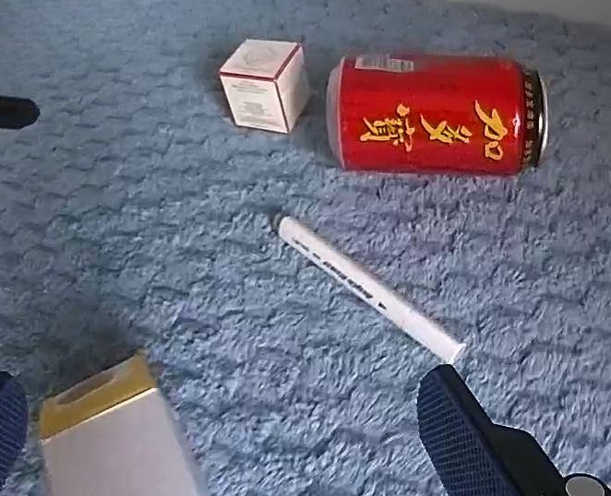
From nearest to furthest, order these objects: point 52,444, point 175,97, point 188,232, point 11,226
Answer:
point 52,444 < point 188,232 < point 11,226 < point 175,97

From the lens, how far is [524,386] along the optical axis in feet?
0.77

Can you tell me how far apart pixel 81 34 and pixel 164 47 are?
109 mm

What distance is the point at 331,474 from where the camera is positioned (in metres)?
0.23

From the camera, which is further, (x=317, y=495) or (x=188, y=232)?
(x=188, y=232)

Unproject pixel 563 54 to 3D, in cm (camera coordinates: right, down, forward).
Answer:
(18.7, -13.3, 35.7)

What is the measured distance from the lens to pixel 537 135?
0.860ft

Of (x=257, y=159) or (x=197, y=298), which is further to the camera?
(x=257, y=159)

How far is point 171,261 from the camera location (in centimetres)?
30.6

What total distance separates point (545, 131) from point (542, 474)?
21.7 centimetres

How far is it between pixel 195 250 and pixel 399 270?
0.11 meters

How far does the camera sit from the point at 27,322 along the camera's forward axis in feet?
0.97

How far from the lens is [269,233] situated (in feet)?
1.01

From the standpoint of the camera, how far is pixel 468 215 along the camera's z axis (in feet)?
0.96

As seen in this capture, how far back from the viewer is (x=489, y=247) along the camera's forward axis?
0.920 ft

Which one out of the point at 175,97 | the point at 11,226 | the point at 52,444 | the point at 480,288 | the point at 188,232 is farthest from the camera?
the point at 175,97

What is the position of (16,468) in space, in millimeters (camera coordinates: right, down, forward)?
(-142, 114, 243)

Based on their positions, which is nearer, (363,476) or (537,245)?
(363,476)

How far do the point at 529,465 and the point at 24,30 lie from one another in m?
0.60

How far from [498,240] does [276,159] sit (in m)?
0.14

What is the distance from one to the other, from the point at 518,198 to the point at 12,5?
0.60 m

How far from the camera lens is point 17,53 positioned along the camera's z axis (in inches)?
19.22

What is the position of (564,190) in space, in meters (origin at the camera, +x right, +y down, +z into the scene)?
(0.146, -0.031, 0.292)
